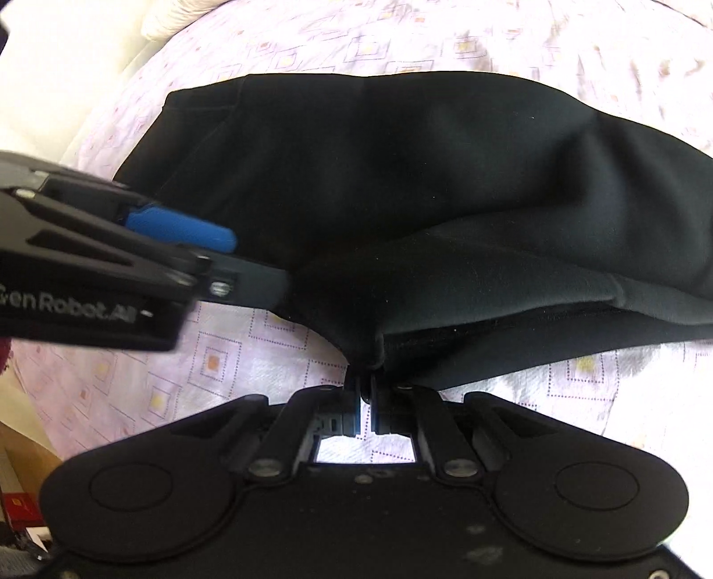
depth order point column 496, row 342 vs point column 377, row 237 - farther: Point column 377, row 237
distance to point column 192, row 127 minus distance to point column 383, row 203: 7 centimetres
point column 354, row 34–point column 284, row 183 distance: 21 centimetres
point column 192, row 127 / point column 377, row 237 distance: 22 centimetres
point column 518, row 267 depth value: 14 centimetres
